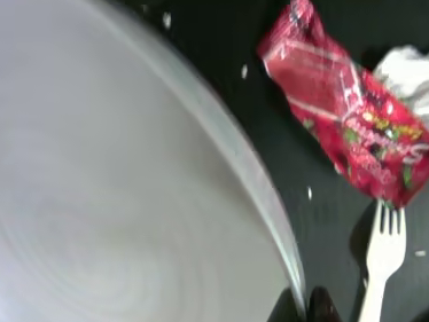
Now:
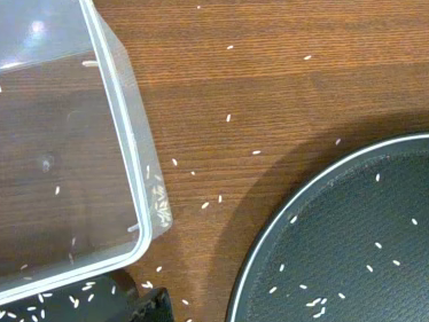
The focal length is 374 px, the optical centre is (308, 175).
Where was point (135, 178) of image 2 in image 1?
out of view
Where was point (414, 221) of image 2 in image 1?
[246, 70]
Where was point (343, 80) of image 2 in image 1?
out of view
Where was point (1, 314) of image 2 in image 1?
out of view
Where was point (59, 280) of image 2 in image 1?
out of view
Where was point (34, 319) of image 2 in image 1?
out of view
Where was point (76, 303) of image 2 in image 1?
out of view
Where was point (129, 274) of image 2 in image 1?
out of view
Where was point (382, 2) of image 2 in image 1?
out of view
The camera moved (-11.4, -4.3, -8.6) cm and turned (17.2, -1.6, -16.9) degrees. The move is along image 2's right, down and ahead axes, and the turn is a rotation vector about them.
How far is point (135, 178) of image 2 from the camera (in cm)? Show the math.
In image 1: out of view, so can't triangulate
Depth by eye ≈ 21.3 cm
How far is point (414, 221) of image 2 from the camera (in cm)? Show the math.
In image 1: (246, 70)
Lens distortion: small
Corrected for the turn = (246, 70) rotated by (-17.2, 1.6, 16.9) degrees = (275, 172)
Parallax in x = 275 − 414 = -139 px
Pixels from centre = 275 − 308 = -33 px
Depth = (focal length × move right − pixels from centre × move ahead) ÷ parallax = (374 × (-11.4) − (-33) × (-8.6)) ÷ (-139) = (-4263.6 − 283.8) ÷ (-139) = -4547.4 ÷ (-139) = 32.7 cm
